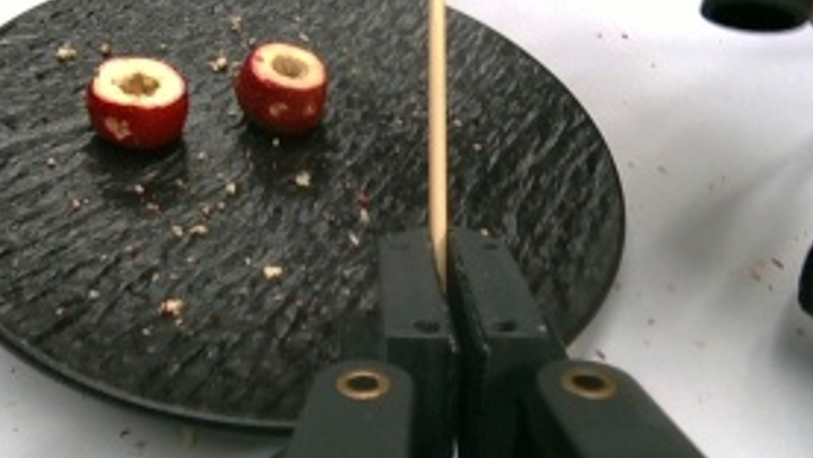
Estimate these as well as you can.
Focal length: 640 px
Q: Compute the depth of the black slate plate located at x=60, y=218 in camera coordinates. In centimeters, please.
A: Its depth is about 16.8 centimeters.
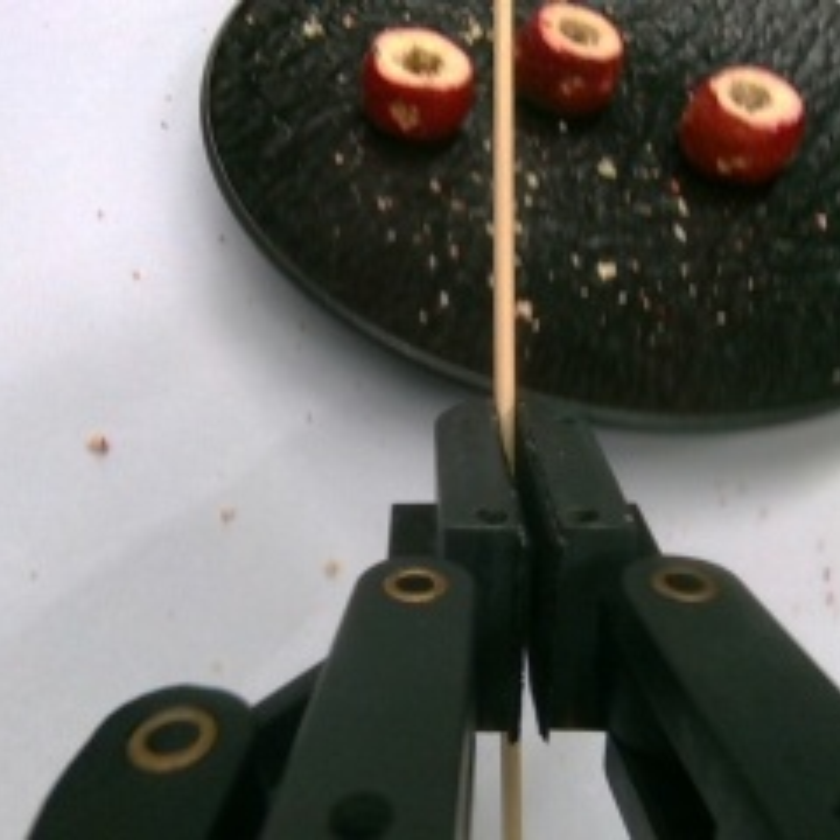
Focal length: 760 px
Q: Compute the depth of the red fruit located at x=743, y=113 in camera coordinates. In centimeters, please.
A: Its depth is about 19.5 centimeters.
